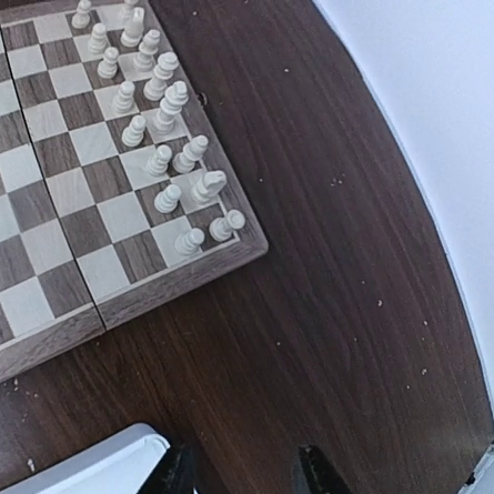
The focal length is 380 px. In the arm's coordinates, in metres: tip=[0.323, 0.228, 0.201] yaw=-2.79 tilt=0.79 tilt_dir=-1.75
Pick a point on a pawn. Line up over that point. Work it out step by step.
Pawn: at (167, 200)
Spot straight below the gripper: (127, 397)
Offset right in the picture: about 0.015 m
Offset up in the picture: about 0.135 m
Picture right, in the arm's axes = (cos(yaw), sin(yaw)) = (cos(-2.79), sin(-2.79)) = (-0.939, -0.344)
Picture up, in the arm's axes = (-sin(yaw), cos(yaw)) = (0.344, -0.939)
Move = offset right * picture right + offset up * picture up = 0.015 * (-0.939, -0.344) + 0.135 * (0.344, -0.939) = (0.032, -0.132) m
Target = tip + move = (0.323, 0.228) + (0.032, -0.132) = (0.355, 0.096) m
Distance to move = sqrt(0.032^2 + (-0.132)^2) = 0.136 m
Lined up to begin with (within 0.02 m)? 0.136 >= 0.02, so no
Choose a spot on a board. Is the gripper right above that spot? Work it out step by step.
Board: at (26, 241)
Spot straight below the gripper: (127, 397)
Offset right in the picture: about -0.078 m
Offset up in the picture: about 0.101 m
Picture right, in the arm's axes = (cos(yaw), sin(yaw)) = (cos(-2.79), sin(-2.79)) = (-0.939, -0.344)
Picture up, in the arm's axes = (-sin(yaw), cos(yaw)) = (0.344, -0.939)
Move = offset right * picture right + offset up * picture up = -0.078 * (-0.939, -0.344) + 0.101 * (0.344, -0.939) = (0.108, -0.068) m
Target = tip + move = (0.323, 0.228) + (0.108, -0.068) = (0.431, 0.160) m
Distance to move = sqrt(0.108^2 + (-0.068)^2) = 0.128 m
Lined up (within 0.02 m)? 0.128 >= 0.02, so no
